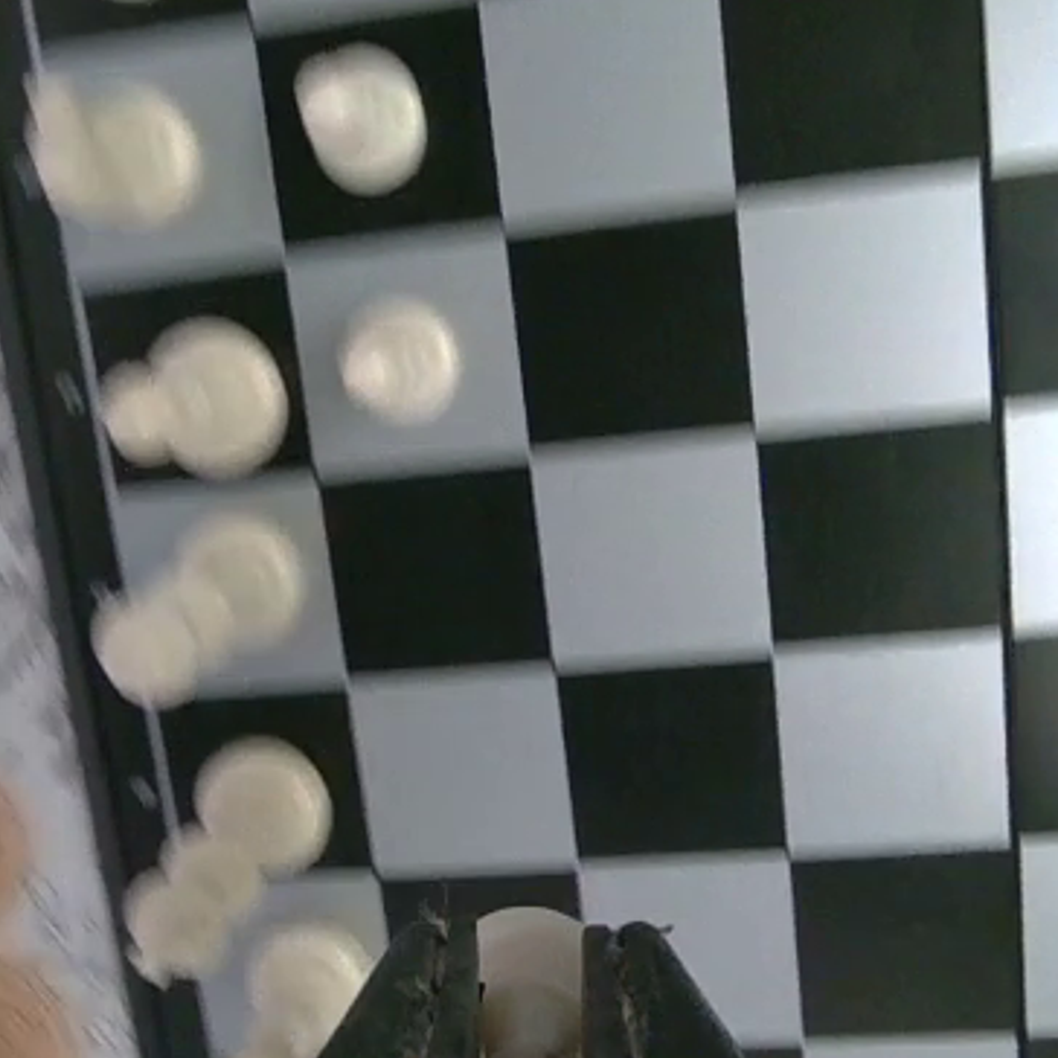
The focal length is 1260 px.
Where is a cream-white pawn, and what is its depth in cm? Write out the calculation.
Location: (358, 100)
Edges: (309, 138), (422, 100)
Apparent size = √((422 − 309)² + (138 − 100)²) = 119 px
Real size ≈ 1.6 cm
Depth = focal length × real size / apparent size = 1260 × 1.6 / 119 = 16.9 cm
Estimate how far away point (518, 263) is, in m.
0.175
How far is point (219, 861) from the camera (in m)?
0.194
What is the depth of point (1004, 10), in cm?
16.0
